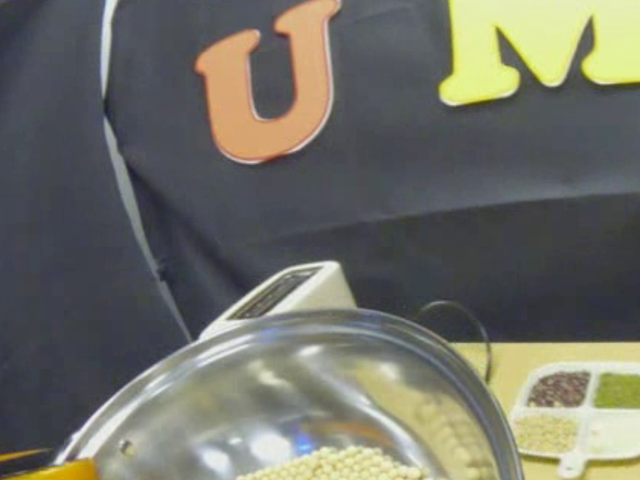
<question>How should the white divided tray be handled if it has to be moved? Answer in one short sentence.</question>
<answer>Keep it level and move it slowly so its contents don't spill or mix.</answer>
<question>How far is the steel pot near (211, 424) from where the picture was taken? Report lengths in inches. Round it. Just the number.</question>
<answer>11</answer>
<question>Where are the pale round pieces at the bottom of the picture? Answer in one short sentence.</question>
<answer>They are in the shiny metal bowl-like container.</answer>
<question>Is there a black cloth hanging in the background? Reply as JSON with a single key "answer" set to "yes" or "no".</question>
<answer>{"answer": "yes"}</answer>
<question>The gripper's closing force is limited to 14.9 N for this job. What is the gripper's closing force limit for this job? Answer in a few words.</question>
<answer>14.9 N</answer>
